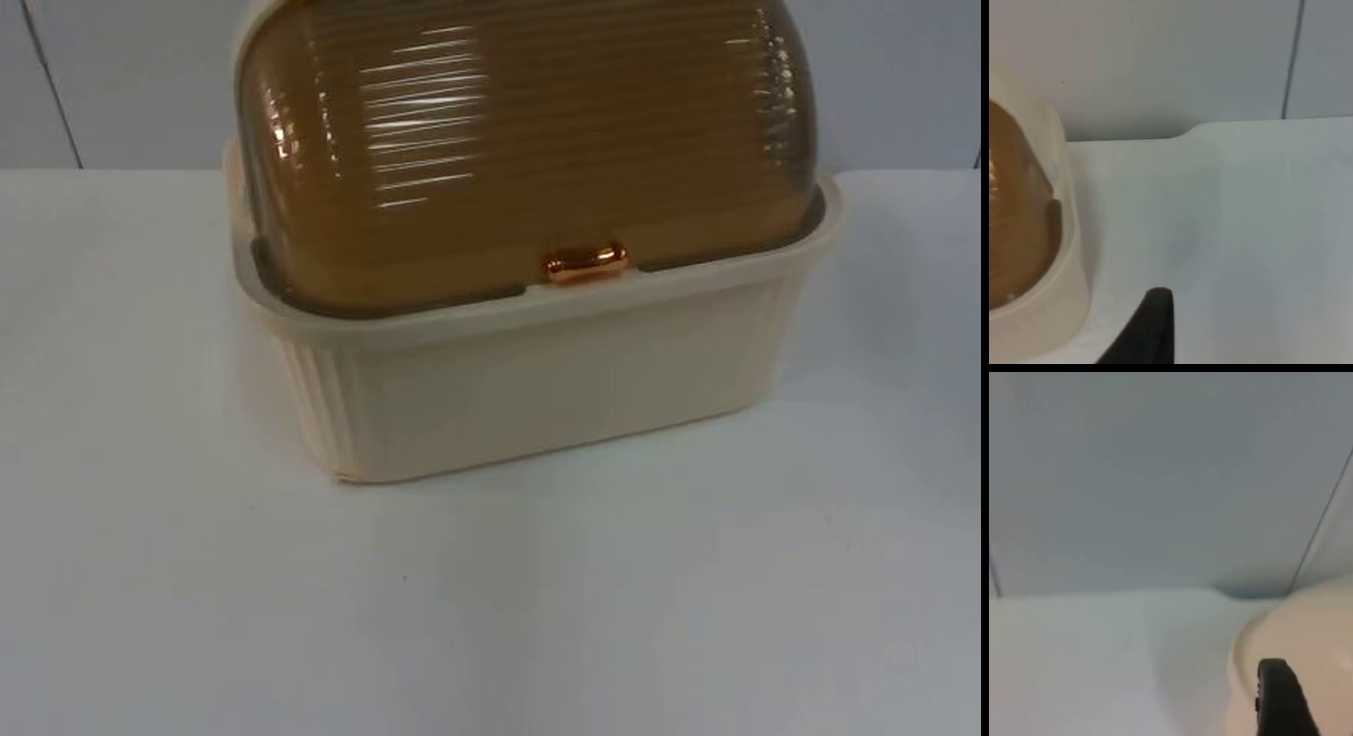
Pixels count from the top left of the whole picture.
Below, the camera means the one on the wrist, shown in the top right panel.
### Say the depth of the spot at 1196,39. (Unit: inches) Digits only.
21.5

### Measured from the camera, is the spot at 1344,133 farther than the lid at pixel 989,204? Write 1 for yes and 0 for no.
1

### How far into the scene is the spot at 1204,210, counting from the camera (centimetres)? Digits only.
55.2

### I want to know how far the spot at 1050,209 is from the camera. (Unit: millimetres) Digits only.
398

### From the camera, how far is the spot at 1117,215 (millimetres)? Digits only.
559

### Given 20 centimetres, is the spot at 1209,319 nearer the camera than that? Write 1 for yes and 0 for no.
0

